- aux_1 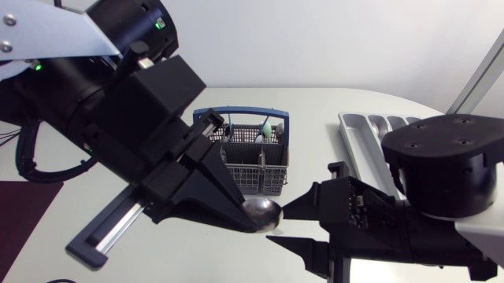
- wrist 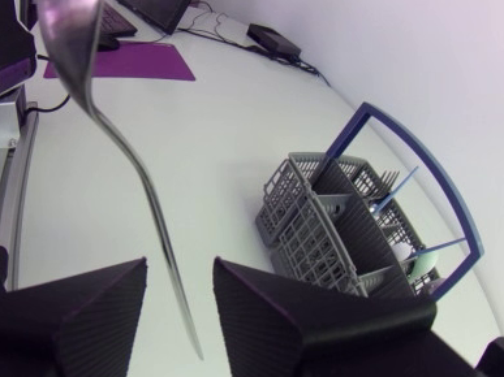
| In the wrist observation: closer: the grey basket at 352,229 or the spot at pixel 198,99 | the grey basket at 352,229 |
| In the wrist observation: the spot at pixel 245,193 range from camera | 44.4 centimetres |
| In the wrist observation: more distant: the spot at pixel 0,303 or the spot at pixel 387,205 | the spot at pixel 387,205 |
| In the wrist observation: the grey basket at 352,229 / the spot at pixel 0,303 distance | 34.6 centimetres |
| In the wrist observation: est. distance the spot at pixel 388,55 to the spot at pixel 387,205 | 64.4 centimetres |
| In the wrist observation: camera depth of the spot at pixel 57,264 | 25.7 centimetres |
